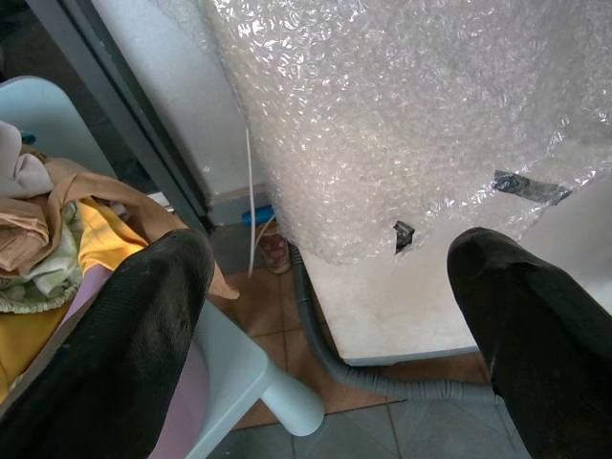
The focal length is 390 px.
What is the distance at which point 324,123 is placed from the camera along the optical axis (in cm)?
29.0

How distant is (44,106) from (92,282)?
307mm

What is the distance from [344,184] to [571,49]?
7.02 inches

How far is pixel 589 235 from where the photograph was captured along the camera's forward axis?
44.7 cm

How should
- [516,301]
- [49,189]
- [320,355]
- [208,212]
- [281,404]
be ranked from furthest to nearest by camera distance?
[208,212]
[320,355]
[281,404]
[49,189]
[516,301]

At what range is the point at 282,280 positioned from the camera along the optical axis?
988 mm

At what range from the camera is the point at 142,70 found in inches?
32.58

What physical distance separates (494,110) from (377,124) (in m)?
0.09

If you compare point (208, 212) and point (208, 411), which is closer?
point (208, 411)

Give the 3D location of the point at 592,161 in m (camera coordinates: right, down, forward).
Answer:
(0.214, -0.049, 0.292)

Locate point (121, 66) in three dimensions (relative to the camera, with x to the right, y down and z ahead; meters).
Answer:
(-0.390, -0.329, 0.795)

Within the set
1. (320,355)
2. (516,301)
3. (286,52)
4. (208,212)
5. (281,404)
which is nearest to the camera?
(516,301)

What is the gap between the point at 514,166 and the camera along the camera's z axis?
304 millimetres

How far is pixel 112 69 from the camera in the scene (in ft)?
2.56

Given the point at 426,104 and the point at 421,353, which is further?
the point at 421,353

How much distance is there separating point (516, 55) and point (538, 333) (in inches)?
9.95

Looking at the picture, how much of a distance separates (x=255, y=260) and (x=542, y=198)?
32.05 inches

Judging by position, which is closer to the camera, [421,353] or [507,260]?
[507,260]

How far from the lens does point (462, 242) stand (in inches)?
3.87

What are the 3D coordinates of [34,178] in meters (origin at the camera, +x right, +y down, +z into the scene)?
(-0.261, -0.044, 0.363)

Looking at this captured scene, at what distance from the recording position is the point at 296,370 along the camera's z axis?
873 mm

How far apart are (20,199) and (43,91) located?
20.4cm

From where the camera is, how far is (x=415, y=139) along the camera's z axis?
0.29m
